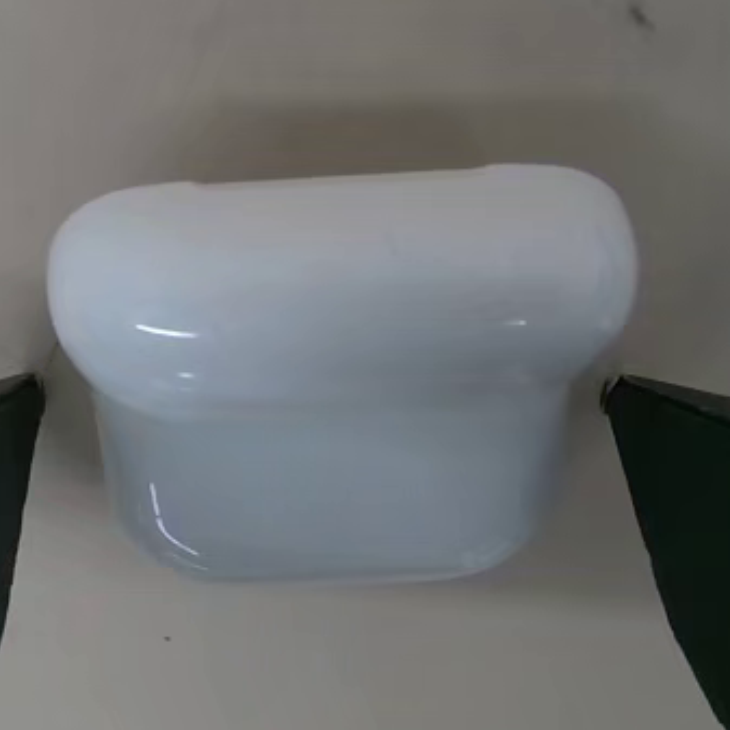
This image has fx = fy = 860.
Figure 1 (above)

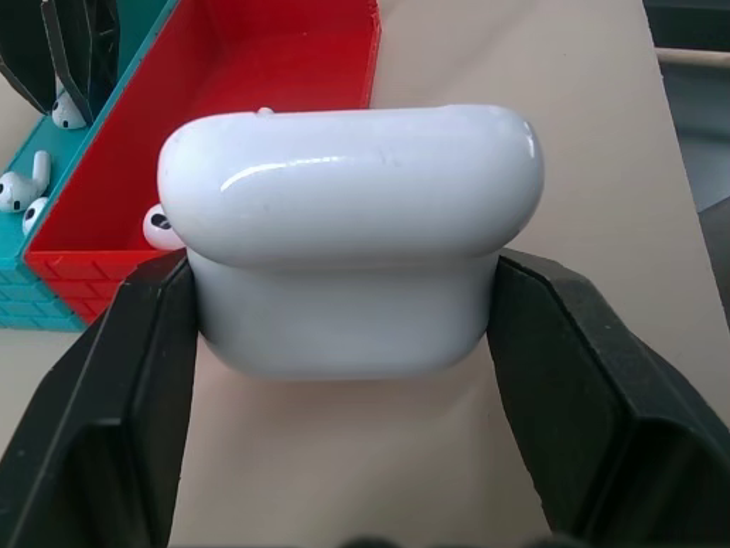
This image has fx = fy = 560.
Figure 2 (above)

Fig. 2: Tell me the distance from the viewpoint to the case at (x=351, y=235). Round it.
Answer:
Approximately 3 in
